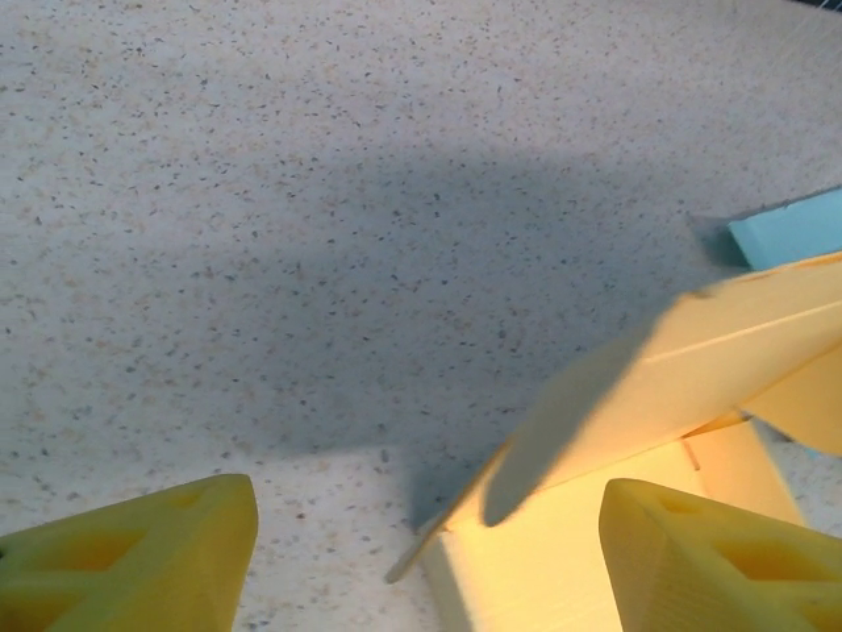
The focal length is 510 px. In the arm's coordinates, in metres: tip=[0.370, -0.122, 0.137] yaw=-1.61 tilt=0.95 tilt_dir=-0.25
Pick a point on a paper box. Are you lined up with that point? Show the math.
Paper box: pixel (536, 560)
Going straight down, the gripper lands at: (337, 534)
Offset right in the picture ~ 0.084 m
Offset up in the picture ~ -0.009 m
Picture right, in the arm's axes = (cos(yaw), sin(yaw)) = (cos(-1.61), sin(-1.61)) = (-0.039, -0.999)
Picture up, in the arm's axes = (-sin(yaw), cos(yaw)) = (0.999, -0.039)
Move = offset right * picture right + offset up * picture up = 0.084 * (-0.039, -0.999) + (-0.009) * (0.999, -0.039) = (-0.012, -0.084) m
New position = tip + move = (0.370, -0.122) + (-0.012, -0.084) = (0.358, -0.206) m
Length of the move = sqrt((-0.012)**2 + (-0.084)**2) = 0.085 m
Lined up (within 0.02 m)? 0.085 >= 0.02, so no
